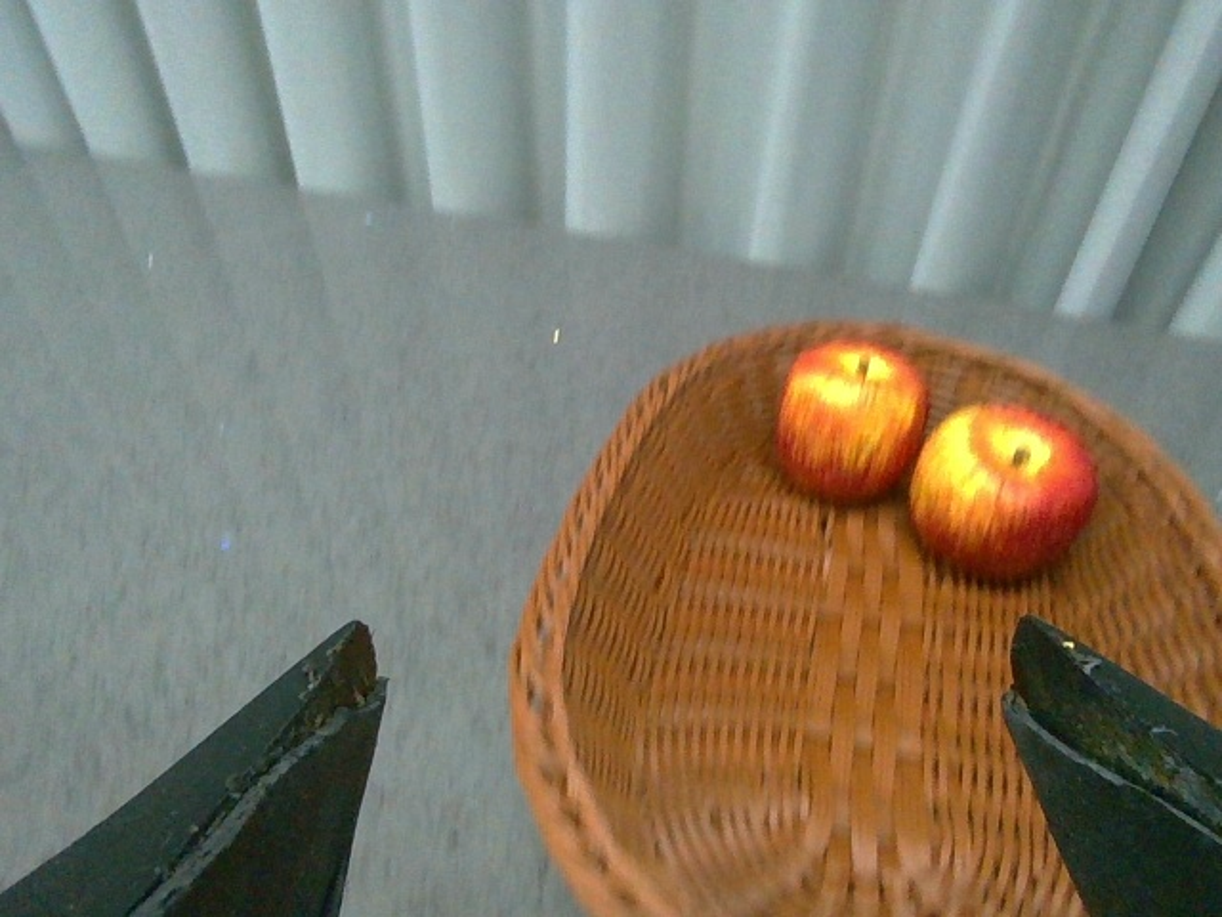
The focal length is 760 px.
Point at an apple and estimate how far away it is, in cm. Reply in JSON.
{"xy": [1003, 491], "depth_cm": 29.3}
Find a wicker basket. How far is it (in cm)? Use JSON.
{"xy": [757, 688], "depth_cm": 29.2}
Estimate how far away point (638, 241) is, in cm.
66.3
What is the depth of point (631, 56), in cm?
58.5
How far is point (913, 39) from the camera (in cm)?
53.6
